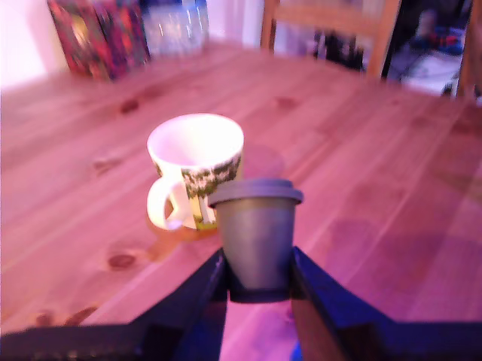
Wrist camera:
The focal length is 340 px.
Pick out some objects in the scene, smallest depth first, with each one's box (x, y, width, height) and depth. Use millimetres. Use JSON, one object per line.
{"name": "white ceramic mug", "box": [147, 114, 97, 116], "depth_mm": 332}
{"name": "red patterned box", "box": [47, 0, 102, 79], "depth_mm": 526}
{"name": "clear plastic container", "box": [142, 0, 67, 56], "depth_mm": 626}
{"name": "wooden chair", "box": [261, 0, 140, 77], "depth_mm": 821}

